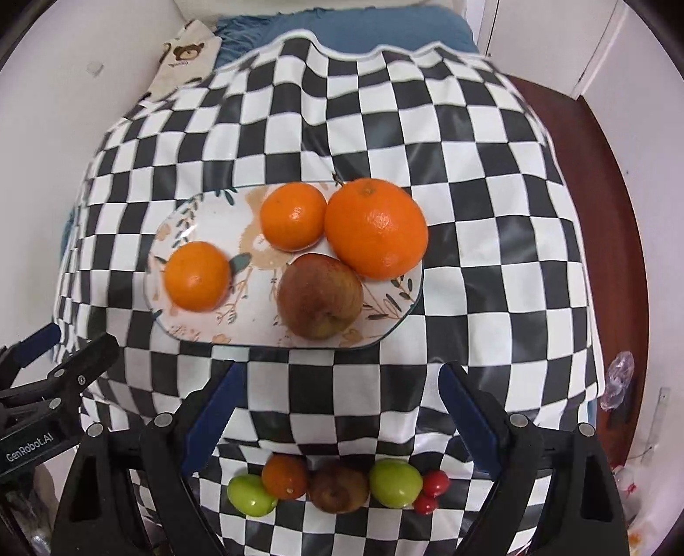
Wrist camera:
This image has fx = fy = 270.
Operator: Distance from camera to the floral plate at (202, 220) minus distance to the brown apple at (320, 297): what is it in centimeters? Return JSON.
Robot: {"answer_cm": 7.5}
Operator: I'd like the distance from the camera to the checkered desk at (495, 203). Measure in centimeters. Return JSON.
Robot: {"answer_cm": 21.8}
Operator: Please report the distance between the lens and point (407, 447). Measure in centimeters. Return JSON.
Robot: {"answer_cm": 22.1}
